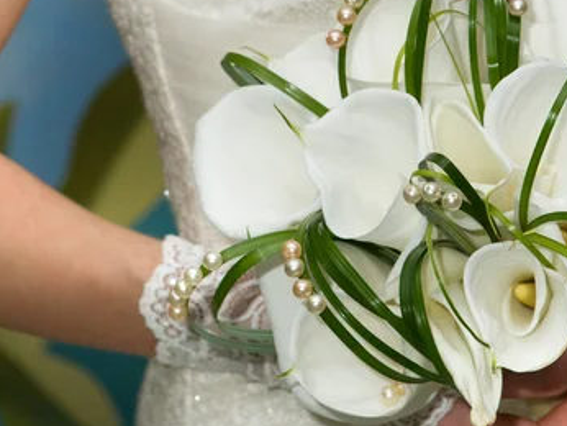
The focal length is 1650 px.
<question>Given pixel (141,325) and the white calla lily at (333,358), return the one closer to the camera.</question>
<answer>The white calla lily at (333,358)</answer>
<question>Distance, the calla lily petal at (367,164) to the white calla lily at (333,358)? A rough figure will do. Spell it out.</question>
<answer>Ten centimetres</answer>
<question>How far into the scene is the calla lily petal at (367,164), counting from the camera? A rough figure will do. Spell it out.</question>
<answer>Eighty centimetres</answer>
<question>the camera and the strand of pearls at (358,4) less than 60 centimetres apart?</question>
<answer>No</answer>
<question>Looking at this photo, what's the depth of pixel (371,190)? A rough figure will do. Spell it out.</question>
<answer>Eighty-one centimetres</answer>
